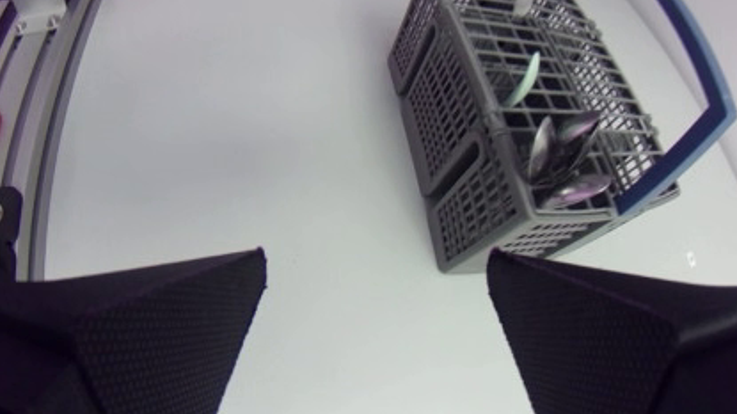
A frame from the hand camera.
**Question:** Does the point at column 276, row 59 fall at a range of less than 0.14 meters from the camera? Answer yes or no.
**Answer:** no

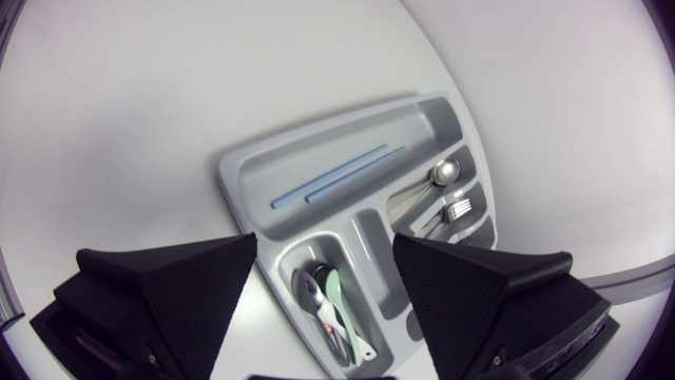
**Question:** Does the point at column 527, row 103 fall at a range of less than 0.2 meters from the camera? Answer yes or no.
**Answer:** no

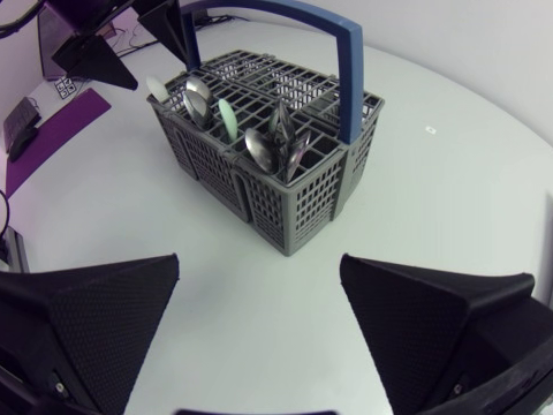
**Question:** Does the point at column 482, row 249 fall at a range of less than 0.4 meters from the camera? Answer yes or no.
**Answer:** yes

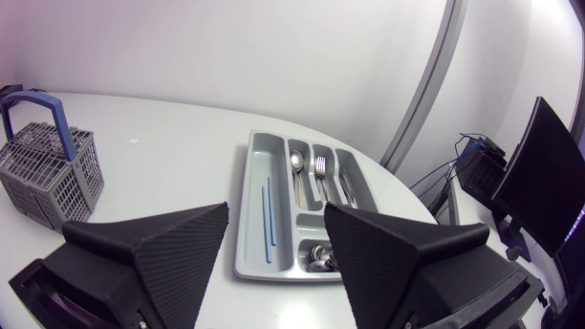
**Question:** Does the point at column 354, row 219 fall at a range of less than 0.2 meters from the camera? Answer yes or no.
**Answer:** yes

